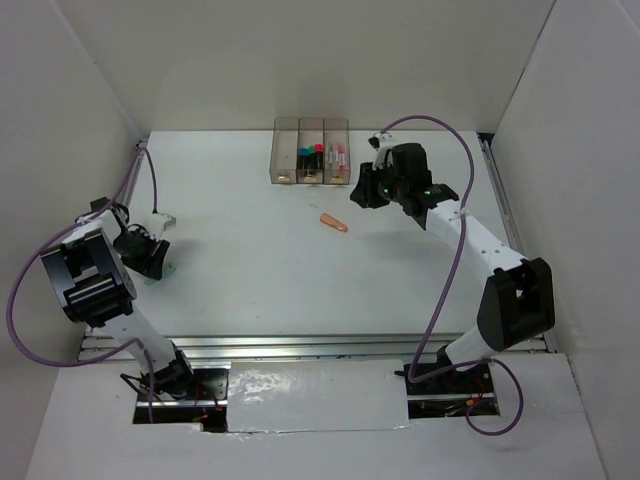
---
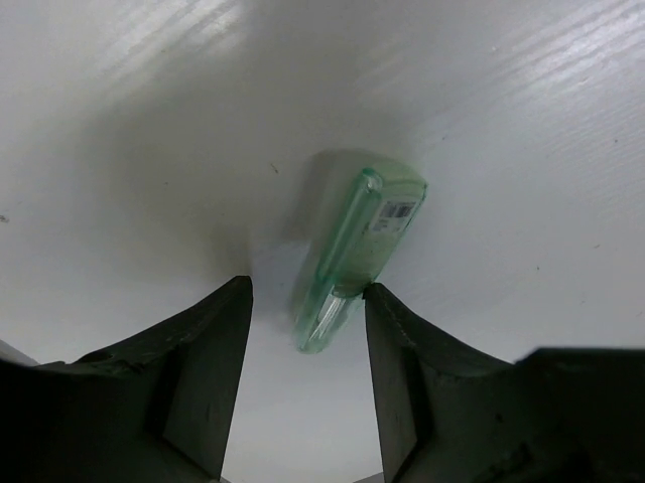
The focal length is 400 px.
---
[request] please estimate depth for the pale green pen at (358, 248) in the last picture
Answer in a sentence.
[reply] The depth of the pale green pen at (358, 248) in the last picture is 13.3 centimetres.
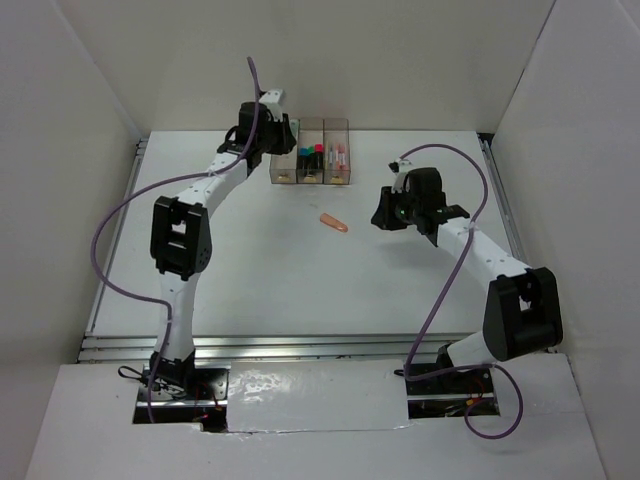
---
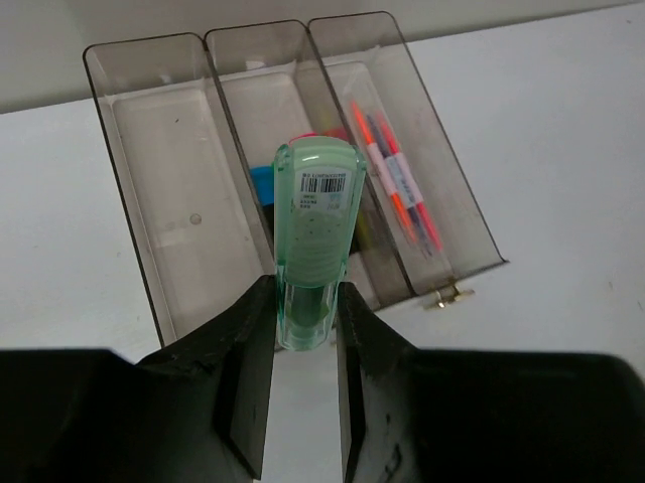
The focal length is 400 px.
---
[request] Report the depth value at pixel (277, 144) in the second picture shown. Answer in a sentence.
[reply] The depth of pixel (277, 144) in the second picture shown is 12.4 centimetres.
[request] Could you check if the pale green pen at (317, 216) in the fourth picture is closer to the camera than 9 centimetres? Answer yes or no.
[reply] no
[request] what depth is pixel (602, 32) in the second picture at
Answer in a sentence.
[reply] Measured from the camera, pixel (602, 32) in the second picture is 11.4 centimetres away.
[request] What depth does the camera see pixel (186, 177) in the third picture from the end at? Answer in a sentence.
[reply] The distance between the camera and pixel (186, 177) in the third picture from the end comes out to 12.8 centimetres.
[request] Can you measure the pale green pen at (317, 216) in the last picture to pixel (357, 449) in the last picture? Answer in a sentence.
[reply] The actual distance between the pale green pen at (317, 216) in the last picture and pixel (357, 449) in the last picture is close to 6.7 centimetres.
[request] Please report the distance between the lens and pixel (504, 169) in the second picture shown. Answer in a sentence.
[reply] Judging by eye, pixel (504, 169) in the second picture shown is 13.6 centimetres from the camera.
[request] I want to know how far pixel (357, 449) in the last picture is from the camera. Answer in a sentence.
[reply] Judging by eye, pixel (357, 449) in the last picture is 6.8 centimetres from the camera.
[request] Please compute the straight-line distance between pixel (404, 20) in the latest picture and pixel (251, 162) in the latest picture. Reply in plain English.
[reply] Straight-line distance, pixel (404, 20) in the latest picture to pixel (251, 162) in the latest picture: 20.0 centimetres.
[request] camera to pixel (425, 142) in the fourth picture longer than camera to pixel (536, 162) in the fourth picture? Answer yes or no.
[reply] no
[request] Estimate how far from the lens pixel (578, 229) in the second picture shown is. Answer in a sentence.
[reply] The camera sees pixel (578, 229) in the second picture shown at a depth of 15.3 centimetres.
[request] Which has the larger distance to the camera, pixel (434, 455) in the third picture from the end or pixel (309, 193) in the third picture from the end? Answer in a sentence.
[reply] Measured from the camera, the farther of pixel (434, 455) in the third picture from the end and pixel (309, 193) in the third picture from the end is pixel (309, 193) in the third picture from the end.
